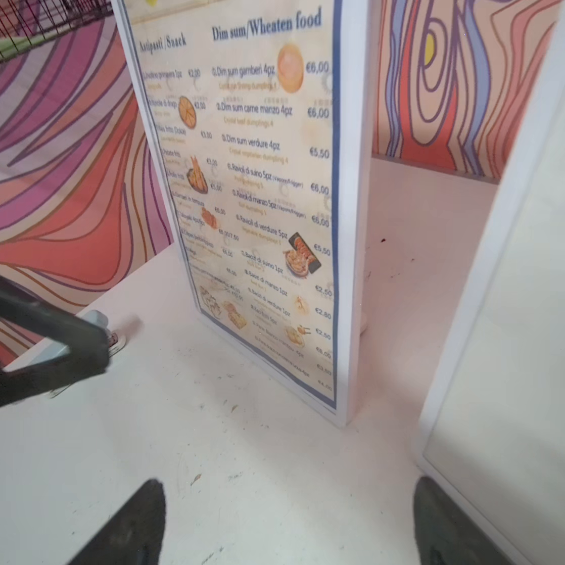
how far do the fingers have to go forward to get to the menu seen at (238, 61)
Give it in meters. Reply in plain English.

The forward offset of the menu seen at (238, 61) from the gripper's fingertips along the gripper's pointing direction is 0.180 meters.

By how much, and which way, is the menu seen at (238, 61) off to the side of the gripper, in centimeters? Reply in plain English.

To line the gripper up with the menu seen at (238, 61), it needs to move 3.4 centimeters to the left.

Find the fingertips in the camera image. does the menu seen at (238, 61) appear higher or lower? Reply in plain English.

The menu seen at (238, 61) is higher in the camera image.

